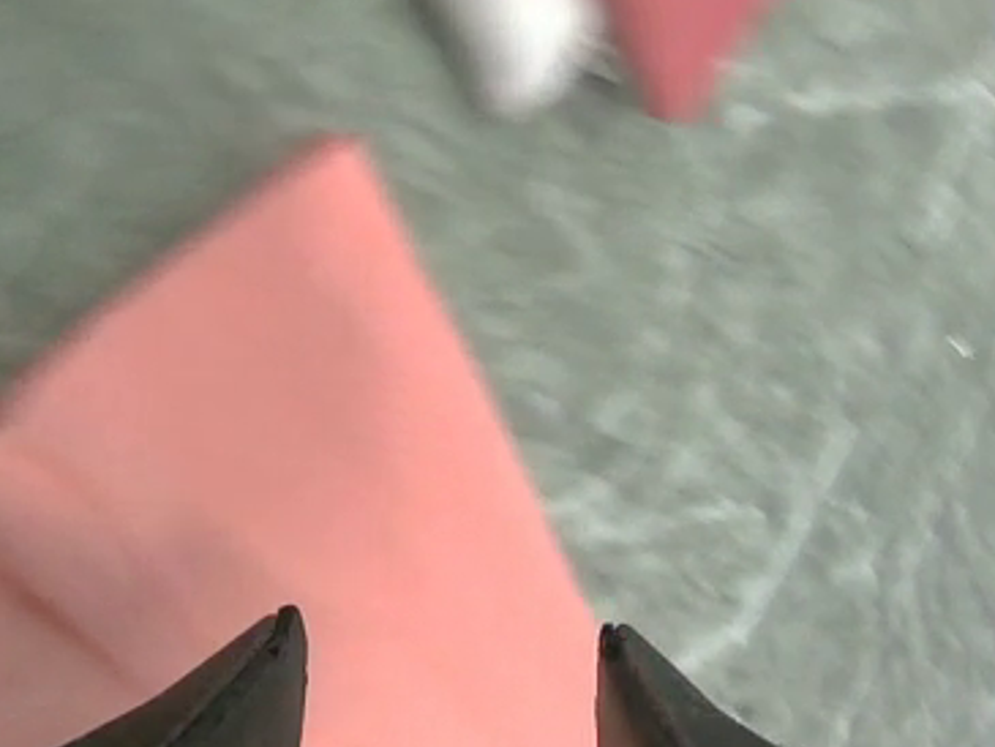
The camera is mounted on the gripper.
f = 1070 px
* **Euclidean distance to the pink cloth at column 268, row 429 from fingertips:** 11.5 cm
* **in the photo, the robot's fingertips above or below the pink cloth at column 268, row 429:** below
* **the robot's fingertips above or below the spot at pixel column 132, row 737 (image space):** above
